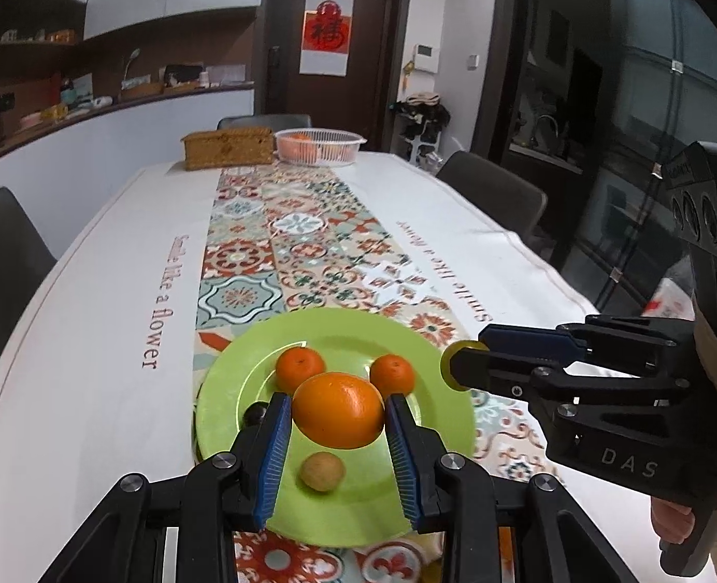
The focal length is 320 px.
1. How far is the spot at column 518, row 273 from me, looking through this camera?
~19.3 inches
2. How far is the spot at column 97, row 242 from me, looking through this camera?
~16.7 inches
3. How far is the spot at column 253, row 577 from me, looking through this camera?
~5.1 inches
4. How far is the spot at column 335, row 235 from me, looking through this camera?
~19.5 inches
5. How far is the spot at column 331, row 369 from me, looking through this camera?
~10.8 inches
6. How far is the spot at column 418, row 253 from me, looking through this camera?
~19.1 inches
